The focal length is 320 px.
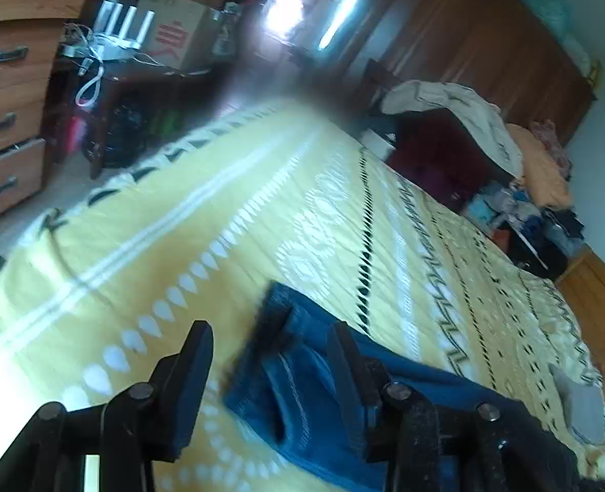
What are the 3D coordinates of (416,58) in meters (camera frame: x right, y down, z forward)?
(0.748, -1.173, 1.645)

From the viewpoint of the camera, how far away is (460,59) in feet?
5.215

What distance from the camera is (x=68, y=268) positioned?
16.9 cm

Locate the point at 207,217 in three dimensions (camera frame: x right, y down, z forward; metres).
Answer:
(-0.091, -0.028, 0.294)

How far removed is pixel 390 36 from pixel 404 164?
2.910ft

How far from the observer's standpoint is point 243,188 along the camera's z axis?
0.377 m

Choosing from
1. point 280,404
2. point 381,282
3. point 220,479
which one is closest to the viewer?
point 220,479

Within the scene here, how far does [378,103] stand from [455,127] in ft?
1.579

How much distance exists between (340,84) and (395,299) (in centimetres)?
178.8

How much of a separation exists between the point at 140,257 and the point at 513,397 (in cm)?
59.9

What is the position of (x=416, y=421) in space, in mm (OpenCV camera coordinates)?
(29, 42, 65)

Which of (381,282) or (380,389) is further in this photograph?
(381,282)

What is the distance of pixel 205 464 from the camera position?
13.3 cm

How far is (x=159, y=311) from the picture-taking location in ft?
0.626

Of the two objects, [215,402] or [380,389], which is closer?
[380,389]

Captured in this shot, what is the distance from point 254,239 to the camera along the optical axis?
12.29 inches

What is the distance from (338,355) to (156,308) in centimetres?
14.2

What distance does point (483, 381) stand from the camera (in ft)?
1.305

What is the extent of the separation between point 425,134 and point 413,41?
0.720 meters

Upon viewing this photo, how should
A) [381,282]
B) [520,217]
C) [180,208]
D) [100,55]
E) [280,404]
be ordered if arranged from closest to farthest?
[280,404] → [180,208] → [381,282] → [100,55] → [520,217]

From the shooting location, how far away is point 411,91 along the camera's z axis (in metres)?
1.532

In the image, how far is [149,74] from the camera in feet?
2.793

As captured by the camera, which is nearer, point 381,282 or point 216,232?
point 216,232
